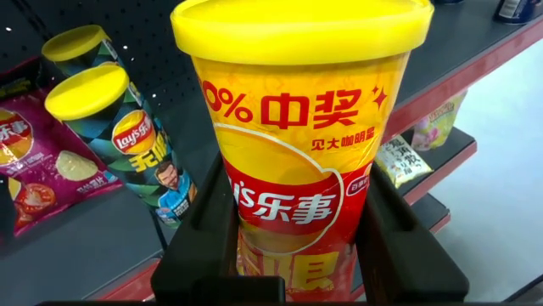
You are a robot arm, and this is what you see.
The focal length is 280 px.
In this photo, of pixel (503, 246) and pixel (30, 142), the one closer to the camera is pixel (30, 142).
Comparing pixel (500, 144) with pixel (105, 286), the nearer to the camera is pixel (105, 286).
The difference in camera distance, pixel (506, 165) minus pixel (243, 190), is 131.1cm.
